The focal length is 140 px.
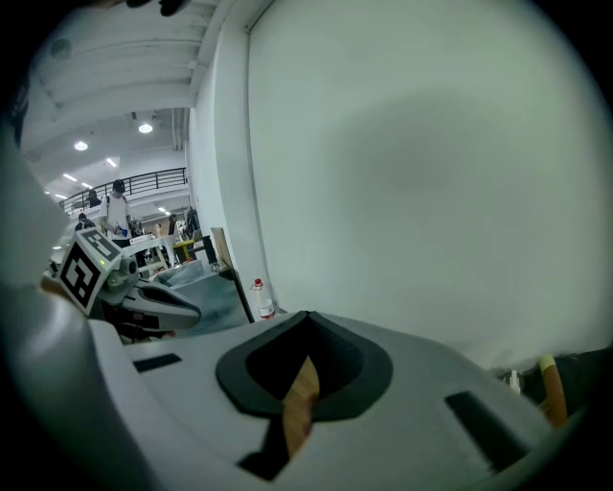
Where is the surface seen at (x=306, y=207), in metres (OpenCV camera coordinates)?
(-0.010, -0.119, 0.493)

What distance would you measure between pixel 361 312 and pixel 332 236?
0.902 feet

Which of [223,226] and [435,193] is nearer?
[435,193]

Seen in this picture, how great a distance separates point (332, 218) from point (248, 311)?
69.2 centimetres

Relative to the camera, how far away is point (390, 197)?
30.7 centimetres

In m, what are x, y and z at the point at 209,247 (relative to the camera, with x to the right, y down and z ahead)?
(-0.607, 0.037, 0.777)

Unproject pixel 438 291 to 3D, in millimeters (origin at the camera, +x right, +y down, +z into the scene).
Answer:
(318, 121, 275)

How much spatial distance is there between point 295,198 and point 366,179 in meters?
0.267

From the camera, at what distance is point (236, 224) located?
25.96 inches

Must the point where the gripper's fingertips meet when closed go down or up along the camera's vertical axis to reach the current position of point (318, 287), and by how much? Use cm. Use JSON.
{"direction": "down", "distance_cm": 12.5}

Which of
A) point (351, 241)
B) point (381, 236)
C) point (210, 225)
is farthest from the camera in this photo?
point (210, 225)

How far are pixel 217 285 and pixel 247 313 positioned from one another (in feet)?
0.795

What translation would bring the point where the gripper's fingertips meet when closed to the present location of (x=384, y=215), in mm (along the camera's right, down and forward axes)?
(192, -118, 222)

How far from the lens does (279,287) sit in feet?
2.423

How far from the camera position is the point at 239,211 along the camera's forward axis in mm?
665

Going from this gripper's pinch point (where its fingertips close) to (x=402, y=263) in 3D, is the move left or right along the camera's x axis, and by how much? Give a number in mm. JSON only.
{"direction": "right", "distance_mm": 244}

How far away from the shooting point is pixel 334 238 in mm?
447

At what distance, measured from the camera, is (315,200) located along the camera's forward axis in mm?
459

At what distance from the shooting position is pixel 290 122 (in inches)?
17.03

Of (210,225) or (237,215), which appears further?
(210,225)

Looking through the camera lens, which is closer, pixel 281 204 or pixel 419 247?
pixel 419 247

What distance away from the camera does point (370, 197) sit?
0.340m

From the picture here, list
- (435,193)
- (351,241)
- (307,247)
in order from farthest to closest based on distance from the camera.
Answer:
(307,247), (351,241), (435,193)

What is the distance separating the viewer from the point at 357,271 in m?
0.422

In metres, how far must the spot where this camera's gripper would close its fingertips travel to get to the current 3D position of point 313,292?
0.496

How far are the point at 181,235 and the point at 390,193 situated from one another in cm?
545.9

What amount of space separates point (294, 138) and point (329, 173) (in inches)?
7.98
